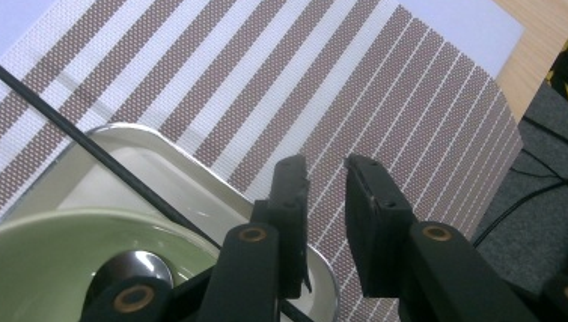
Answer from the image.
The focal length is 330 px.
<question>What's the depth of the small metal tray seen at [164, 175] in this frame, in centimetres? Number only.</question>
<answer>17.3</answer>
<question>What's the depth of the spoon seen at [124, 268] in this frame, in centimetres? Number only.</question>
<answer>14.6</answer>
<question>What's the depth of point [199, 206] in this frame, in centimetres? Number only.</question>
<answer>17.4</answer>
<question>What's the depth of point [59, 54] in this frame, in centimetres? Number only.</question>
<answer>17.3</answer>
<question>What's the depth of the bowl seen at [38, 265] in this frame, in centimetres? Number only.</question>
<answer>12.8</answer>
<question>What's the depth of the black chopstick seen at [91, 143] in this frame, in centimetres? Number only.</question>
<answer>14.6</answer>
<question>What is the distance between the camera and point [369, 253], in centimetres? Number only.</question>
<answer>7.7</answer>
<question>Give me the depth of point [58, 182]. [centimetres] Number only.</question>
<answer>15.6</answer>
